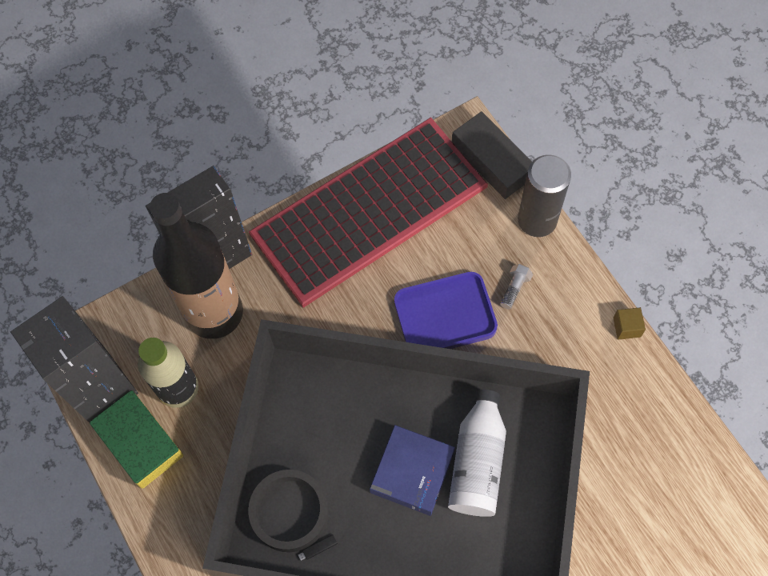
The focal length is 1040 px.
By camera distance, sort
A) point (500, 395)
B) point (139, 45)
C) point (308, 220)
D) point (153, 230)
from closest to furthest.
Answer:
point (500, 395) < point (308, 220) < point (153, 230) < point (139, 45)

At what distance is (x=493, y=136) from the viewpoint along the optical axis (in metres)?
1.404

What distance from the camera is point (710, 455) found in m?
1.265

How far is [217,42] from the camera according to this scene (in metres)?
2.531

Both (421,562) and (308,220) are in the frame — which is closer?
(421,562)

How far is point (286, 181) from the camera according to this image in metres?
2.380

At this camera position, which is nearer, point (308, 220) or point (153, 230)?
point (308, 220)

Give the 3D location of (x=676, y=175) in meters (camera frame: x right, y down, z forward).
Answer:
(0.666, -0.256, 2.365)

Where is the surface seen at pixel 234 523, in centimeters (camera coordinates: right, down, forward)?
(-17.9, 28.1, 123.7)

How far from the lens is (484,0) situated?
2564 mm

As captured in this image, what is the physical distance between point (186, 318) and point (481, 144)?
45.6 cm

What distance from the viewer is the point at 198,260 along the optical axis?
115.1 centimetres

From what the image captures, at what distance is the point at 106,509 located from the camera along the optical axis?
2098mm

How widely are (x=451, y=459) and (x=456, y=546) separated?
0.104 meters

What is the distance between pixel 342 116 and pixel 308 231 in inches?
43.95

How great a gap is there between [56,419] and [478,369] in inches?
48.24

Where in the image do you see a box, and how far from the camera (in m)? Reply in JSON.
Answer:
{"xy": [492, 154], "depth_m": 1.393}

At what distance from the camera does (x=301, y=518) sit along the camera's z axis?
1.243 m
